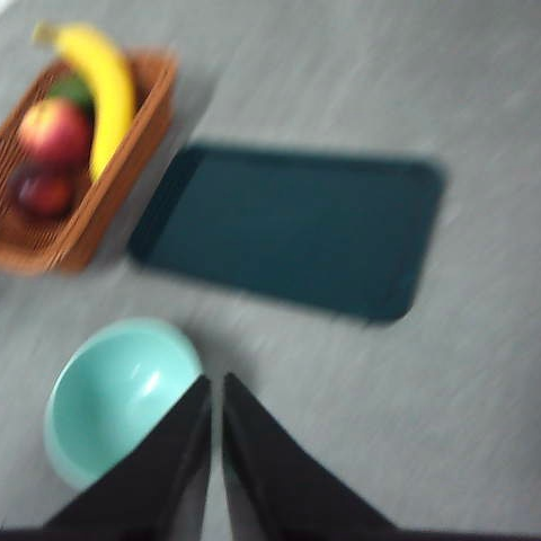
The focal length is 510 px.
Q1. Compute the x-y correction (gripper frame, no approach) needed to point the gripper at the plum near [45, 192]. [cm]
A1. Left by 17.1cm, then down by 4.2cm

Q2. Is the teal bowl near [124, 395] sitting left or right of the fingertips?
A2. Left

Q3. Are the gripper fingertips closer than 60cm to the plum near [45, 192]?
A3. Yes

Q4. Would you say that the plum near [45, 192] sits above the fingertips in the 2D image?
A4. Yes

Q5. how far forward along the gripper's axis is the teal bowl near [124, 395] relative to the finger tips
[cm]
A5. Roughly 24.7cm

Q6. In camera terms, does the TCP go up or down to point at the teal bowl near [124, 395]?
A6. Down

